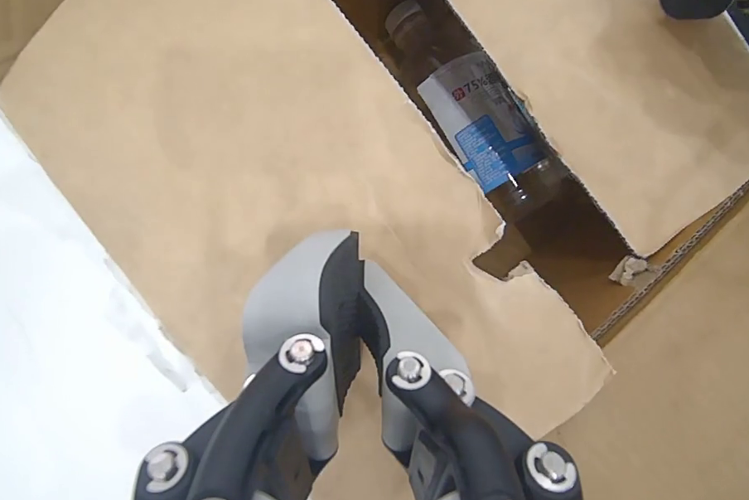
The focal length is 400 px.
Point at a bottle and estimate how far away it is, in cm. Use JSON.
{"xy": [466, 99], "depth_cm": 27.0}
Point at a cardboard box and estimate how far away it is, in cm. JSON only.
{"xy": [200, 99], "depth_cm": 15.0}
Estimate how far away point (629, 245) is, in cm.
18.1
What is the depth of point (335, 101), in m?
0.149
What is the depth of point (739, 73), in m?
0.188
